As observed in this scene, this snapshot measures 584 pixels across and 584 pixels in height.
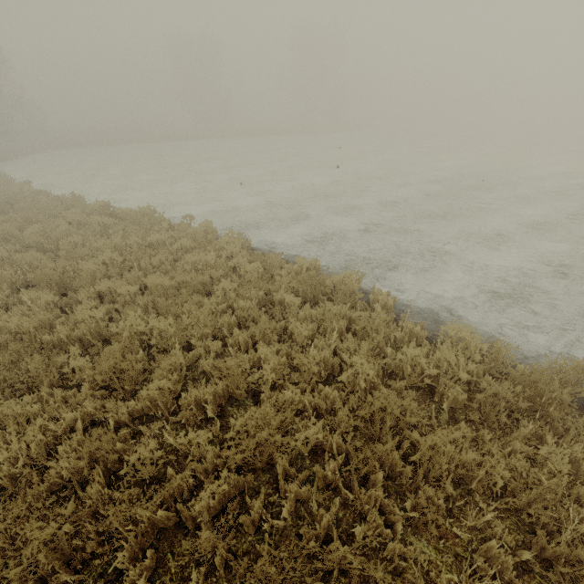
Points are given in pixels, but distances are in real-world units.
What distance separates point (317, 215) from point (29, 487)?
34.3 ft

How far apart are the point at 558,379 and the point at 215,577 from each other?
4.71 m

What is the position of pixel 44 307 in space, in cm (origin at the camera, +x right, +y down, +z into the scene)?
(-496, 30, 584)

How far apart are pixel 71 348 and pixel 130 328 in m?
0.88

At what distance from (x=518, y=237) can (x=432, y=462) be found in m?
8.77

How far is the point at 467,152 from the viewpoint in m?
25.0

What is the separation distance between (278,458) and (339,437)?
2.43 ft

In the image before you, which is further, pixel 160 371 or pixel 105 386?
pixel 105 386

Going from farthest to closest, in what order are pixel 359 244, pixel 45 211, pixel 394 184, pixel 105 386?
pixel 394 184 → pixel 45 211 → pixel 359 244 → pixel 105 386

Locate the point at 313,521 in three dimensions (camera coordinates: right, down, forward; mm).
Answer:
(215, 2299, 2926)

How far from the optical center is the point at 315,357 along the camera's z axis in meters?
4.29

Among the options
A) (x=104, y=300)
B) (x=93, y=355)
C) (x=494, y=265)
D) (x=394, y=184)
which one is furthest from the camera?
(x=394, y=184)

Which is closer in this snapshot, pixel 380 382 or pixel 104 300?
pixel 380 382

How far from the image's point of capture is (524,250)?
825 centimetres

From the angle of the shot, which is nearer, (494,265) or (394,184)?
(494,265)

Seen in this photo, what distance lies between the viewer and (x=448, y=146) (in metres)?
29.6

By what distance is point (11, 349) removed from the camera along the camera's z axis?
431cm
